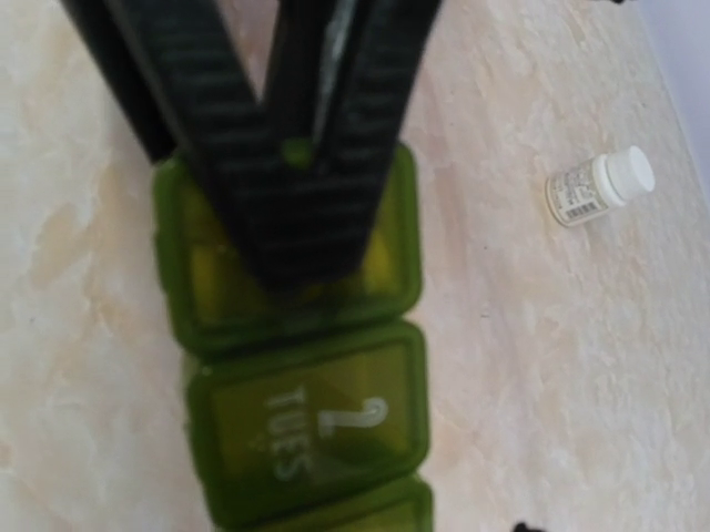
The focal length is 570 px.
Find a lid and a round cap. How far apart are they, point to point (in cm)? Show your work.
Lid: at (300, 427), depth ≈ 8.3 cm
Round cap: at (629, 169), depth ≈ 29.2 cm
Difference across the image ≈ 18.0 cm
Depth difference = 29.2 − 8.3 = 20.9 cm
Straight-line distance = √(difference across the image² + depth difference²) = √(18.0² + 20.9²) = 27.6 cm
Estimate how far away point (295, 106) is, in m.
0.105
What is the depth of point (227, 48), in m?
0.062
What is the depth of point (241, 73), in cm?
6.4
